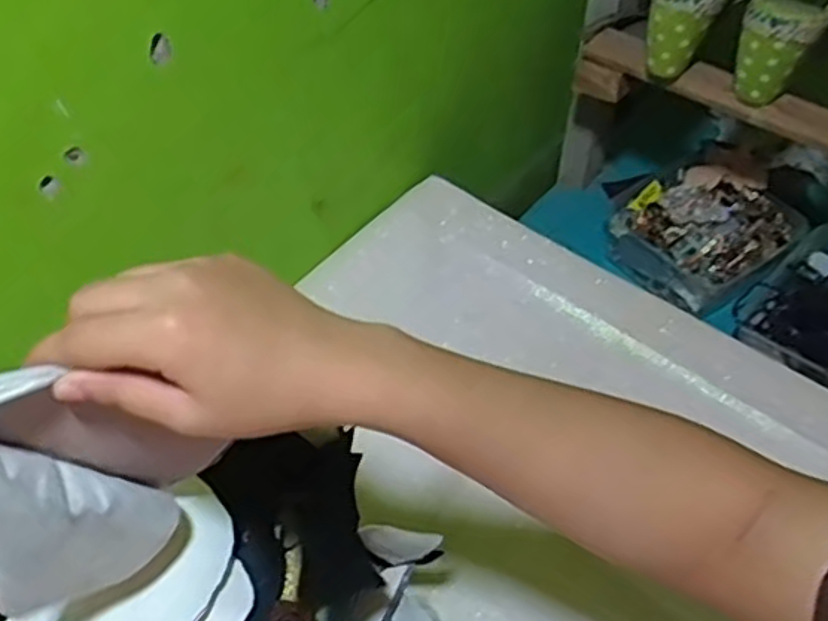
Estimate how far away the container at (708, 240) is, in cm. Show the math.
Edge pixels: (646, 289), (759, 188)
Actual size ≈ 16.8 cm
Size in the image = sqrt((759 - 646)^2 + (289 - 188)^2) = 152 px
Focal length ≈ 850 px
Depth = focal length * actual size / size in the image = 850 * 16.8 / 152 = 93.9 cm
